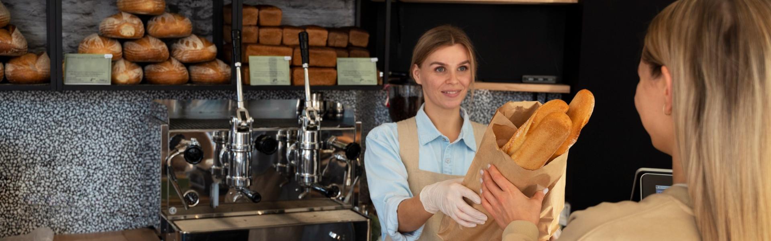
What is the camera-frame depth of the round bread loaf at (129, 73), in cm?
206.2
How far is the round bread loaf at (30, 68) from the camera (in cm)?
195.6
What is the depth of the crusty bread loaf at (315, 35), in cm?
238.1
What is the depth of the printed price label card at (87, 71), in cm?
200.8
